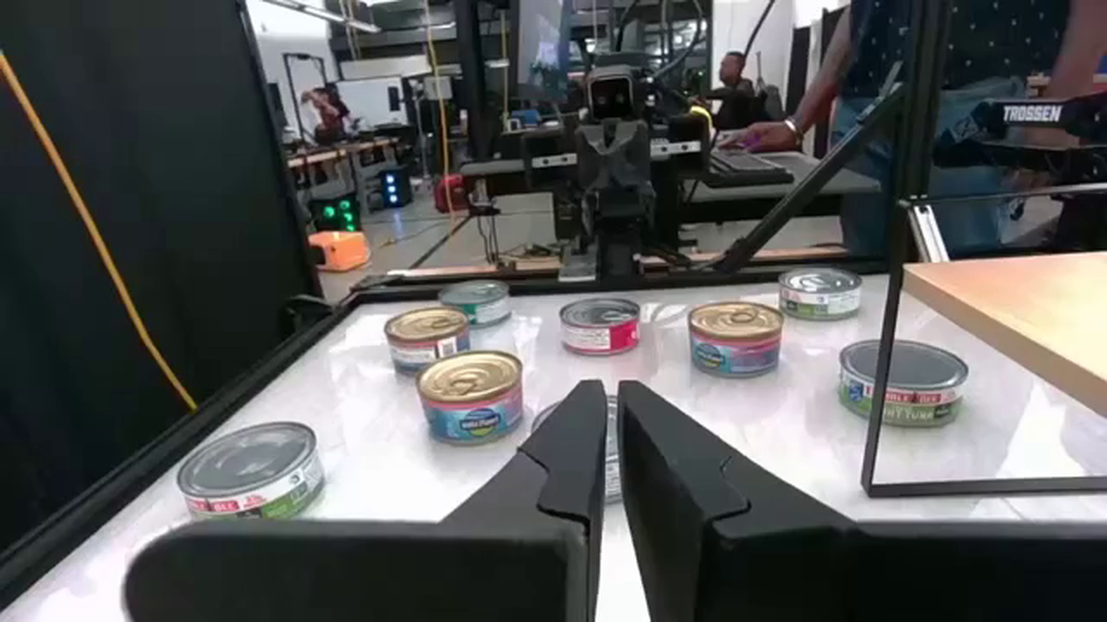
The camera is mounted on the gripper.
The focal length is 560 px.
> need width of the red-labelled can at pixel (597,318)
3.0 inches.
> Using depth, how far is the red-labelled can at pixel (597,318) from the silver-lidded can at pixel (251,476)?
13.2 inches.
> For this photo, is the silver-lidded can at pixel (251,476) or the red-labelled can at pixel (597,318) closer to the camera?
The silver-lidded can.
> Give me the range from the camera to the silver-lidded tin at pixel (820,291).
23.6 inches.
